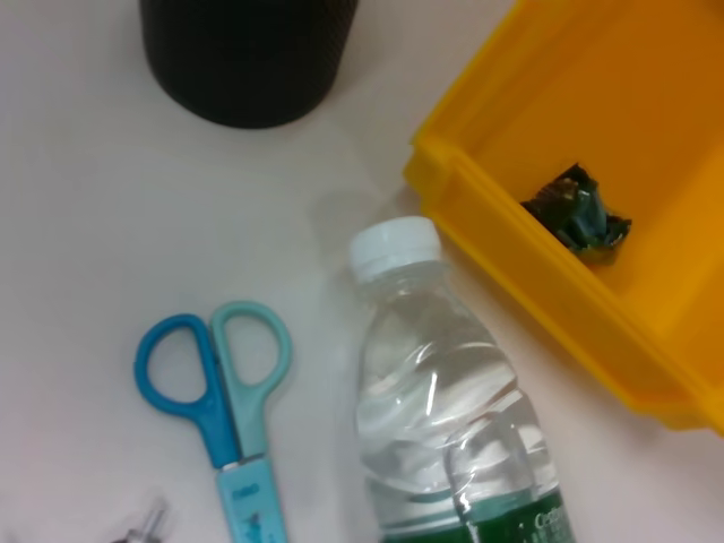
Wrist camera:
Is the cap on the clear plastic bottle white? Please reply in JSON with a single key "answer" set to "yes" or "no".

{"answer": "yes"}

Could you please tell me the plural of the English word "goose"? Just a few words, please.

It's "geese".

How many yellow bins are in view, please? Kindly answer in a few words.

One yellow bin.

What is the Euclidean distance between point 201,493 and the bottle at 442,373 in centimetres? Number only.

9.1

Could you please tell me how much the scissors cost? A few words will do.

Can't tell from the photo.

